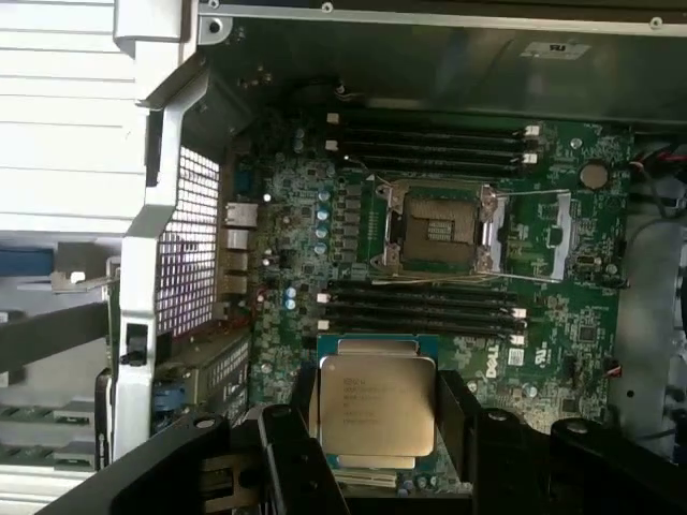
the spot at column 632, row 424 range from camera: 34.2 cm.
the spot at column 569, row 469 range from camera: 9.1 cm.
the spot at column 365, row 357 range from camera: 14.1 cm.
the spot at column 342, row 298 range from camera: 33.7 cm.
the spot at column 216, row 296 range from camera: 31.1 cm.
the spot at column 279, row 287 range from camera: 34.3 cm.
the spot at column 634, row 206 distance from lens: 34.0 cm.
